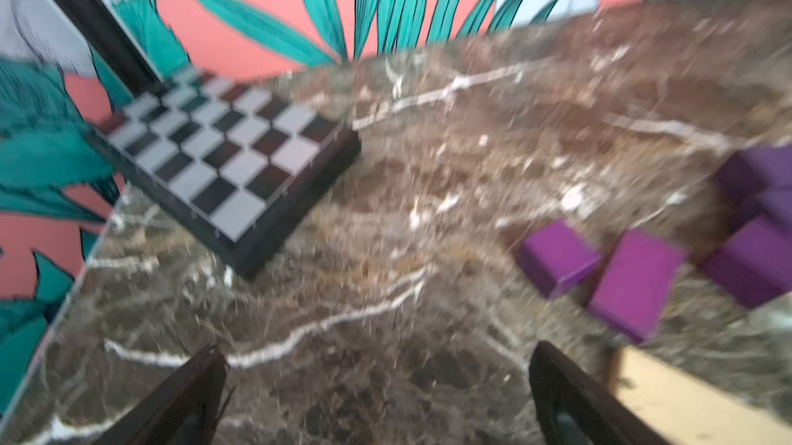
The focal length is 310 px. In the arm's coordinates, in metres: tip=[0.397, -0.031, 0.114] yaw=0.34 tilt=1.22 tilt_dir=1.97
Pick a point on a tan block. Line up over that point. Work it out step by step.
Tan block: pixel (691, 404)
Going straight down, the gripper lands at: (406, 414)
Error right in the image ≈ 0.130 m
Error up in the image ≈ -0.001 m
Image right, in the arm's axes = (cos(yaw), sin(yaw)) = (cos(0.34), sin(0.34)) = (0.943, 0.333)
Image up, in the arm's axes = (-sin(yaw), cos(yaw)) = (-0.333, 0.943)
Move = error right × image right + error up × image up = 0.130 × (0.943, 0.333) + (-0.001) × (-0.333, 0.943) = (0.123, 0.042) m
Target = tip + move = (0.397, -0.031) + (0.123, 0.042) = (0.520, 0.011) m
Distance to move = √(0.123² + 0.042²) = 0.130 m
Lined up before moving (within 0.02 m)? 0.130 ≥ 0.02, so no
